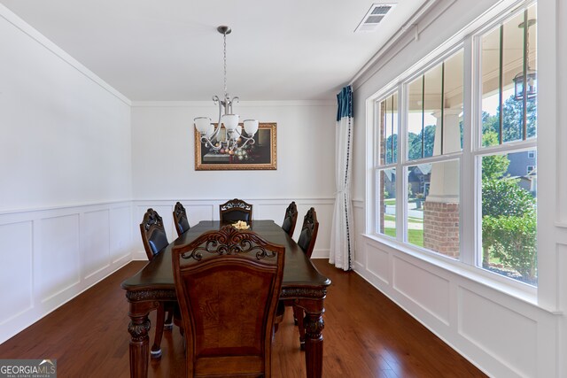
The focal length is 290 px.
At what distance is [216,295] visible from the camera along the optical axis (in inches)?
51.0

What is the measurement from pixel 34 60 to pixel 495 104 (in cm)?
394

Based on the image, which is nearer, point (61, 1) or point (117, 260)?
point (61, 1)

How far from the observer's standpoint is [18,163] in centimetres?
258

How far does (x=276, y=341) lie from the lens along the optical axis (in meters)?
2.42

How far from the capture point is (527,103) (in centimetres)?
177

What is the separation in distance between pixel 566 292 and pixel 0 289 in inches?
149

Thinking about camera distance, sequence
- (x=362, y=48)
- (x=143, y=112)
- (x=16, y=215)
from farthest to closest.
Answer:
(x=143, y=112) > (x=362, y=48) > (x=16, y=215)

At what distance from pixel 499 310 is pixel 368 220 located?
7.32 ft

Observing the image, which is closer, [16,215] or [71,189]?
[16,215]

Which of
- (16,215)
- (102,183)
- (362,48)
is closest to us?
(16,215)

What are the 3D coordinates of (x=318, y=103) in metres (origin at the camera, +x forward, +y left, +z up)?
(5.15, -0.61, 1.50)

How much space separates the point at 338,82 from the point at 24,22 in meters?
3.56

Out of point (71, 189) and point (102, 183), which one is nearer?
point (71, 189)

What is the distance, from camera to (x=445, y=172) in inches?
100

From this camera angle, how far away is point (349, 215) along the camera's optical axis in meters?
4.48

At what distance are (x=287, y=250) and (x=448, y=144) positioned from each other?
5.35 feet

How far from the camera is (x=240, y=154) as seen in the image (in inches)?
201

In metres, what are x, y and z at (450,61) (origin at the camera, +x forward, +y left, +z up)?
(2.51, -1.42, 1.09)

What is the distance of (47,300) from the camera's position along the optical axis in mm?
2898

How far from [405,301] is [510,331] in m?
1.25

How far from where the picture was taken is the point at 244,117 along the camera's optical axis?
511cm

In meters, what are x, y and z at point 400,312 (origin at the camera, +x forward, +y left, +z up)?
(2.95, -1.17, -1.23)
